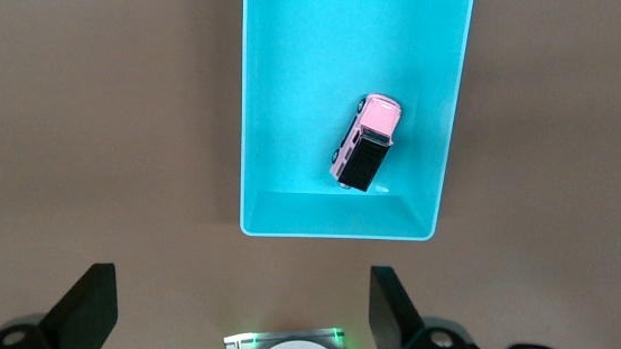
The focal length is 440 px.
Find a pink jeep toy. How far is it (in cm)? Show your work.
Location: (357, 162)
Edge pixels: (342, 186), (388, 98)
Size in the image = √((388 − 342)² + (186 − 98)²) = 99 px
True size ≈ 12.9 cm
Depth = focal length × true size ÷ size in the image = 440 × 12.9 ÷ 99 = 57.3 cm
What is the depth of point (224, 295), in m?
0.684
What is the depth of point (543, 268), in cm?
67.1
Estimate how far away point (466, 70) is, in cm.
57.5
